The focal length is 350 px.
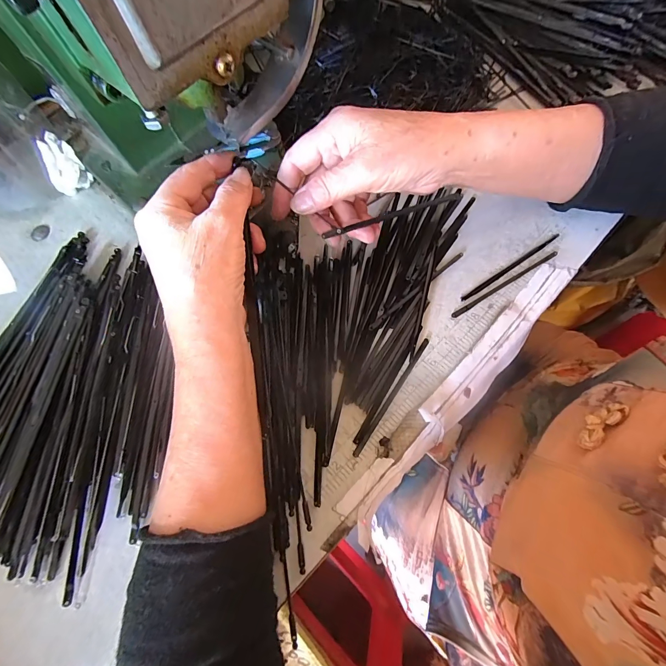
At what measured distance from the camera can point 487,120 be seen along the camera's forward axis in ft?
0.713

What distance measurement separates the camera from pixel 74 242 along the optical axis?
1.017 ft

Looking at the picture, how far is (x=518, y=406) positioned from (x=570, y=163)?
0.207 metres

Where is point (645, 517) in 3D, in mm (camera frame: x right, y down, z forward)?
(144, 85, 159)

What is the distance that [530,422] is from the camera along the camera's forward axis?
30.6cm

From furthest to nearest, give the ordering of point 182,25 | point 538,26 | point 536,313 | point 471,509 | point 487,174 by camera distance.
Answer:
1. point 538,26
2. point 471,509
3. point 536,313
4. point 487,174
5. point 182,25

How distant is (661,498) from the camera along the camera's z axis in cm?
16.0

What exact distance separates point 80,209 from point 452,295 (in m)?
0.354

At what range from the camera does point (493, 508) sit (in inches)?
11.18

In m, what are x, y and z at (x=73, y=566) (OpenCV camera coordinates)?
(-0.168, 0.151, 0.224)

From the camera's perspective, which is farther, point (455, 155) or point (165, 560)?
point (455, 155)

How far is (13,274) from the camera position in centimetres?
31.2

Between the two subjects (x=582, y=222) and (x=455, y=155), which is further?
(x=582, y=222)

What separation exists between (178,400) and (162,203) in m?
0.111

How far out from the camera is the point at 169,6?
0.134 metres

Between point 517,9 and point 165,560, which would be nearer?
point 165,560

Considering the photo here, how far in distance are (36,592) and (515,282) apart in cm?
39.4

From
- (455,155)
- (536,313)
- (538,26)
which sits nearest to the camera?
(455,155)

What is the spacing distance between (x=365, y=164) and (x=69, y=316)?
241mm

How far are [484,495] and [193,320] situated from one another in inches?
10.81

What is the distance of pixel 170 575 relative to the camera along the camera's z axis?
148mm

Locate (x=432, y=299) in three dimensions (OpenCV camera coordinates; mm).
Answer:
(79, -26, 274)

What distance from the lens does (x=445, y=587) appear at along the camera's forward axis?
30.7 centimetres
